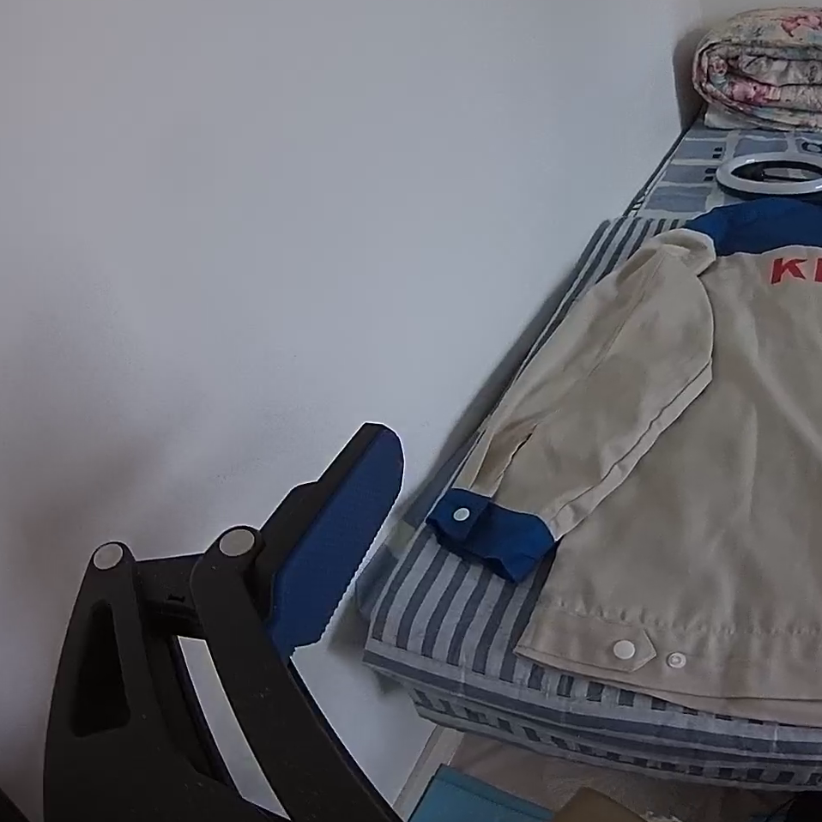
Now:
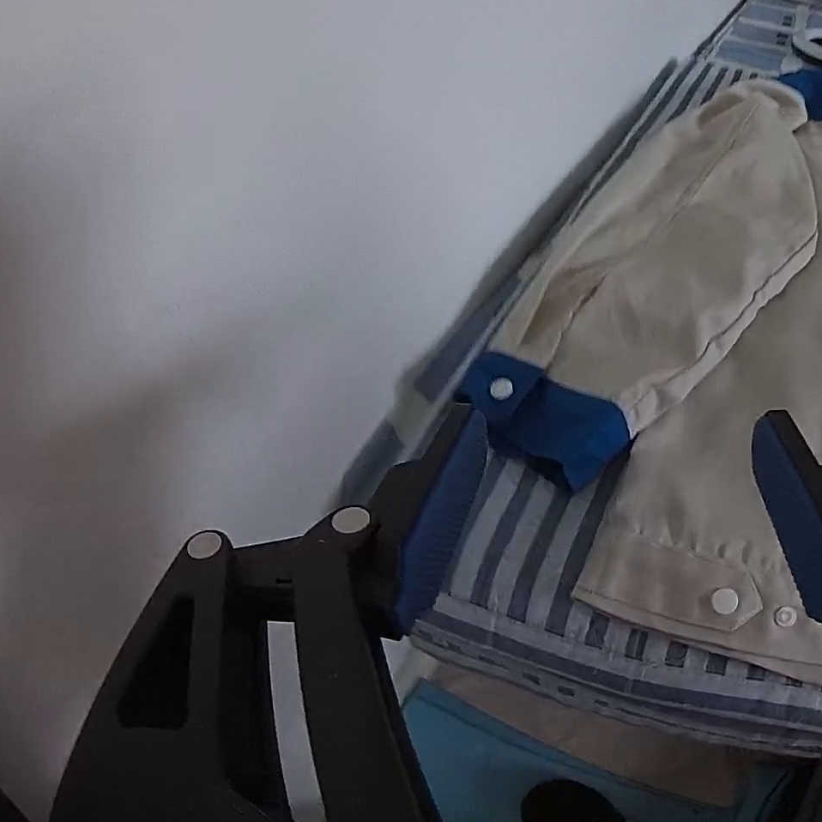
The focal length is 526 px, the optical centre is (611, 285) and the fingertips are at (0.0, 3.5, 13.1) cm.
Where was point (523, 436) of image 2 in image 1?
[477, 545]
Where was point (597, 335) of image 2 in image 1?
[529, 470]
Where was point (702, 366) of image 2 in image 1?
[607, 484]
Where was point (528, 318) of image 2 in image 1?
[479, 463]
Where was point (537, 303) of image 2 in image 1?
[485, 451]
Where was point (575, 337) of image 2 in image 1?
[513, 473]
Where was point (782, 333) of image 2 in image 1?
[676, 450]
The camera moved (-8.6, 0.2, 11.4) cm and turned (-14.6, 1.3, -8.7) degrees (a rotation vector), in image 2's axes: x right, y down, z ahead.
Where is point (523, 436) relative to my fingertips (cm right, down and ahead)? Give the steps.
Same point in image 1: (477, 545)
Lens distortion: too large to triangulate
Depth by eye ≈ 29.5 cm
Right of the camera ≈ -5.1 cm
Down from the camera ≈ 8.9 cm
From the fingertips = (right, down, depth) - fingertips = (-5.1, 8.9, 29.5) - (0.0, 3.5, 13.1) = (-5.1, 5.4, 16.4) cm
If I closed now, would that point be between the fingertips? no
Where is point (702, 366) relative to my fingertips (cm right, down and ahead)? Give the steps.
Same point in image 1: (607, 484)
Lens distortion: small
Corrected for the turn = (607, 484) rotated by (14.6, -1.3, 8.7) degrees = (577, 338)
Disparity in x = 577 - 702 = -125 px
Pixels from centre = 577 - 611 = -34 px
Depth = (focal length × move right - pixels from centre × move ahead) / disparity = (526 × (-8.6) - (-34) × 11.4) / (-125) = (-4523.6 - (-387.6)) / (-125) = -4136 / (-125) = 33.1 cm
Right of the camera = (x - centre x) × depth / focal length = (702 - 611) × 33.1 / 526 = 5.7 cm
Down from the camera = (y - centre y) × depth / focal length = (366 - 285) × 33.1 / 526 = 5.1 cm
From the fingertips = (right, down, depth) - fingertips = (5.7, 5.1, 33.1) - (0.0, 3.5, 13.1) = (5.7, 1.6, 20.0) cm
If I closed now, would that point be between the fingertips? no
